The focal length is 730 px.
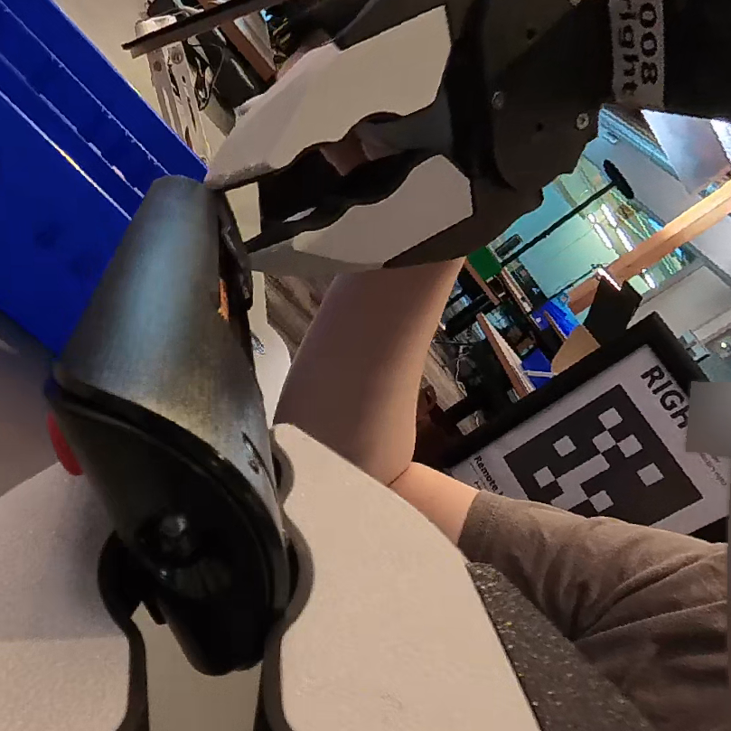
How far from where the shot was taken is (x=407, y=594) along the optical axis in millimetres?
89

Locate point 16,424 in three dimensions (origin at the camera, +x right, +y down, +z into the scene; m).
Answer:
(-0.184, 0.033, 0.355)

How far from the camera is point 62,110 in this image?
537 millimetres

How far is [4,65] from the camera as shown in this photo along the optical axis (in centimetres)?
51.0

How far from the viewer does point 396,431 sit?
0.458 metres

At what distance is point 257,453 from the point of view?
0.086 m

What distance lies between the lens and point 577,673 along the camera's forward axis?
0.268 feet

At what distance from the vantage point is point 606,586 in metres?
0.457

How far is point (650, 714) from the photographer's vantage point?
1.339 feet

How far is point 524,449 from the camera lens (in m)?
0.932
